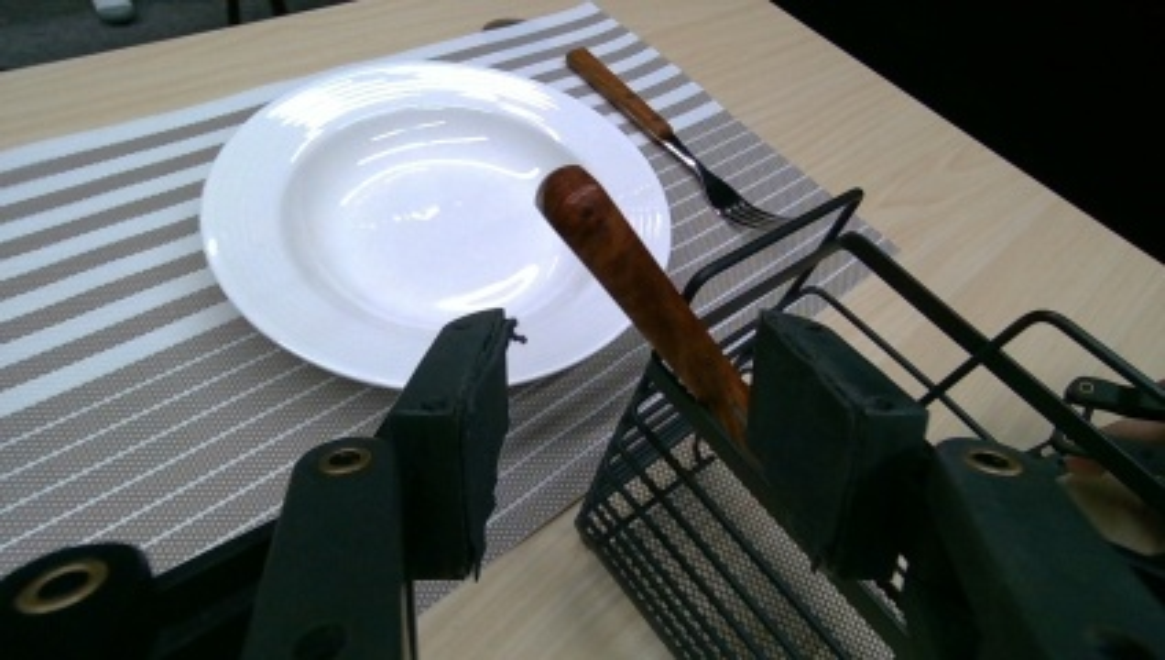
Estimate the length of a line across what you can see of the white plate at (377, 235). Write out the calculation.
Physical span ≈ 20.3 cm
Edges: (201, 225), (669, 225)
Span in pixels = 669 − 201 = 468 px
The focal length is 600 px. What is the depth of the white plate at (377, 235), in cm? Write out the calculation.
Depth = focal length × physical span / span in pixels = 600 × 20.3 / 468 = 26.0 cm
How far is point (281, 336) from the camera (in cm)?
22.0
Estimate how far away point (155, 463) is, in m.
0.220
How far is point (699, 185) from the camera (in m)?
0.362
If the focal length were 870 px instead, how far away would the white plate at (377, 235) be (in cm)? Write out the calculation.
Depth = focal length × physical span / span in pixels = 870 × 20.3 / 468 = 37.7 cm
